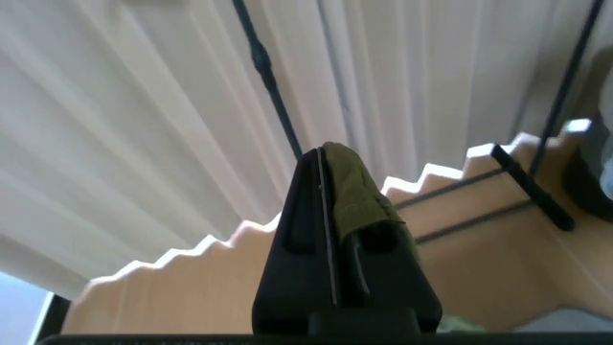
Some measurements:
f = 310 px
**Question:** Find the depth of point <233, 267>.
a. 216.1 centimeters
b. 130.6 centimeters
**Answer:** b.

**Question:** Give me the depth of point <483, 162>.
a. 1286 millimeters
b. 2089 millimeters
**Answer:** a.

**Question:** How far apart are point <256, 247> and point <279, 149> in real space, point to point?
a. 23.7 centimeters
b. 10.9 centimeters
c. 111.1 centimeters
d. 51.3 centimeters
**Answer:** d.

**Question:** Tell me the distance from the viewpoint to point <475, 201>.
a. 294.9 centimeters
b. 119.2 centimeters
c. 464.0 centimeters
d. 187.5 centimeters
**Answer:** b.

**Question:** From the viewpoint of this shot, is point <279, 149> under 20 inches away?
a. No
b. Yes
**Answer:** a.

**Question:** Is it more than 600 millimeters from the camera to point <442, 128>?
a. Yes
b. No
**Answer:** a.

